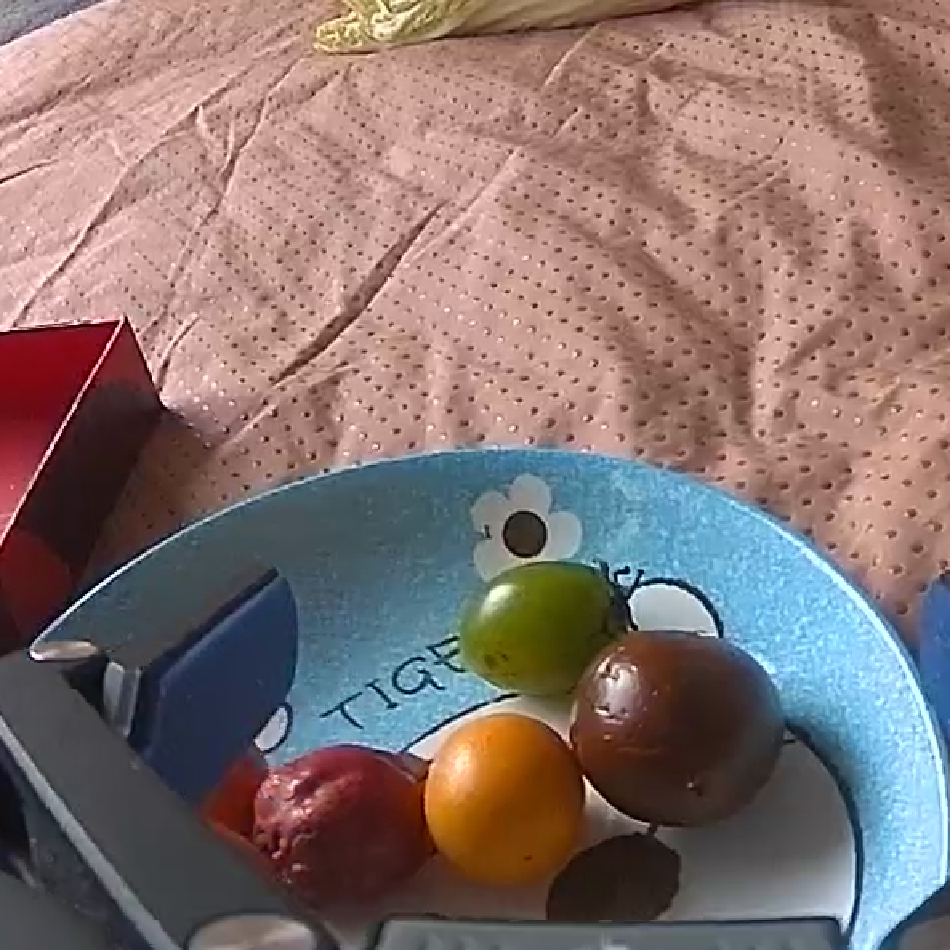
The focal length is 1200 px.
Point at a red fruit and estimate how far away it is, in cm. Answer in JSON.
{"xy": [340, 819], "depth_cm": 19.9}
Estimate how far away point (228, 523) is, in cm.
27.2
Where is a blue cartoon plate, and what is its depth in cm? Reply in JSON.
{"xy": [375, 551], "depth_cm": 27.7}
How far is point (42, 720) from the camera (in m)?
0.077
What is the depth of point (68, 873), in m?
0.066
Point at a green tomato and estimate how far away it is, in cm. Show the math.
Position in the image: (535, 623)
Edges: (489, 681), (593, 567)
Apparent size = √((593 - 489)² + (681 - 567)²) = 154 px
Actual size ≈ 3.2 cm
Depth = focal length · actual size / apparent size = 1200 · 3.2 / 154 = 24.9 cm
